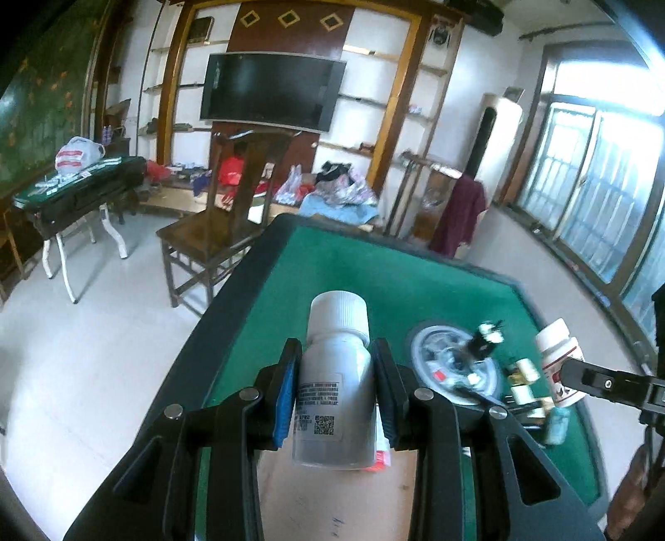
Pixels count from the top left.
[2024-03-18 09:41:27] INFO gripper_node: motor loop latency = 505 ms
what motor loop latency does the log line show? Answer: the log line shows a motor loop latency of 505 ms.
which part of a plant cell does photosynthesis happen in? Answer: the chloroplast
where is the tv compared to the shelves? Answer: the tv is mounted on the wall between the shelves.
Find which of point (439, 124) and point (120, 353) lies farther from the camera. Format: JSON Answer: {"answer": "point (439, 124)"}
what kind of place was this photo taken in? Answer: a lived-in indoor room
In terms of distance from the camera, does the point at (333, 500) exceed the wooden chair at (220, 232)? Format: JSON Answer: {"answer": false}
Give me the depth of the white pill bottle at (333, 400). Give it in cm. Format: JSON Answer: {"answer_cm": 8.3}
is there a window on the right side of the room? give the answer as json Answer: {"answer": "yes"}
